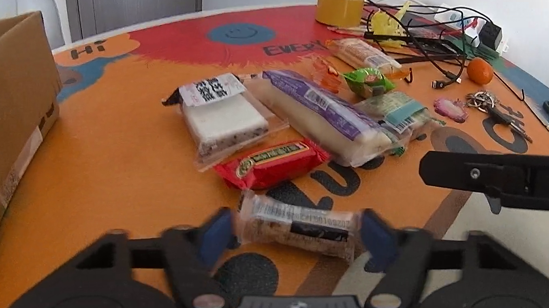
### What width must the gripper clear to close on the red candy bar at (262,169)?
2.3 centimeters

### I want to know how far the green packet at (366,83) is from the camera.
27.0 centimeters

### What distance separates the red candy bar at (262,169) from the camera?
17.6 centimeters

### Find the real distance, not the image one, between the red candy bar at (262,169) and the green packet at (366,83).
14.4 centimeters

